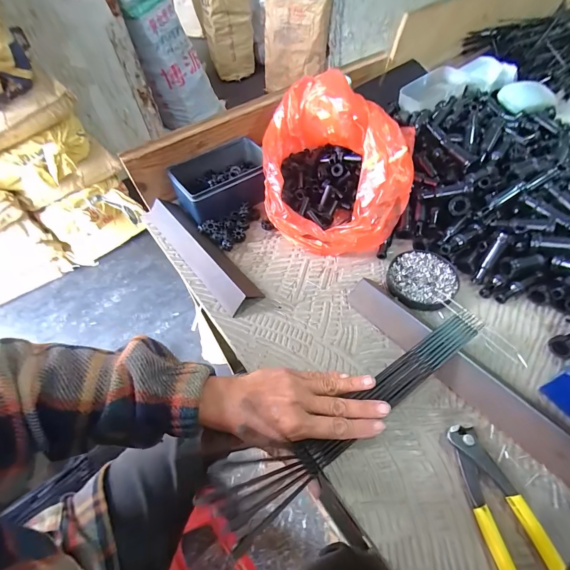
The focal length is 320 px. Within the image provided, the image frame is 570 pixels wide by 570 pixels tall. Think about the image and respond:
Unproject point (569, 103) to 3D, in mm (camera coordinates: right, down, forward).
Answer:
(593, -378, 671)

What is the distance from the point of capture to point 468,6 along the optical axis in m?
0.646

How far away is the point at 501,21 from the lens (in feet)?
2.357

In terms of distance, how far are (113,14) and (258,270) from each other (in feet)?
6.927

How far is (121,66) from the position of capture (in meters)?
1.828

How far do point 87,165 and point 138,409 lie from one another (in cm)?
154.2

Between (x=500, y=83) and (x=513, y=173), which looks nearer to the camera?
(x=513, y=173)

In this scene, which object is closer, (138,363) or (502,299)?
(138,363)

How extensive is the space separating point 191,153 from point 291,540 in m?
1.010

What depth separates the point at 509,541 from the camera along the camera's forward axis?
0.855 feet

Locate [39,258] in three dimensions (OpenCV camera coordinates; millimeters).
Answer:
(-1143, -123, 1503)

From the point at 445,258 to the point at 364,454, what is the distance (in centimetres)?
26.1

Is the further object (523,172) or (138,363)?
(523,172)

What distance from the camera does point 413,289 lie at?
0.402 metres

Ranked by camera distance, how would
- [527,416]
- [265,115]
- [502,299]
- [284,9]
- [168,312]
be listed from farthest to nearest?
1. [284,9]
2. [168,312]
3. [265,115]
4. [502,299]
5. [527,416]

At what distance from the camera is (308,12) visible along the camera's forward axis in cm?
221.3

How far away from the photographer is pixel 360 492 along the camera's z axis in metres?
0.282

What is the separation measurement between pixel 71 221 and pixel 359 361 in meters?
1.573

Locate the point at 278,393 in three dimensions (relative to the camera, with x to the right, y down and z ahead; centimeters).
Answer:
(-0.6, 10.2, 30.1)

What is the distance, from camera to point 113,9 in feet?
5.617

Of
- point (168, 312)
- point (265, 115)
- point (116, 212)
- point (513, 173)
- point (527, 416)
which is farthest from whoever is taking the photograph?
point (116, 212)

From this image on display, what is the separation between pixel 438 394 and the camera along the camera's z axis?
331 mm

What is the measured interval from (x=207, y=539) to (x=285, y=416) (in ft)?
2.938
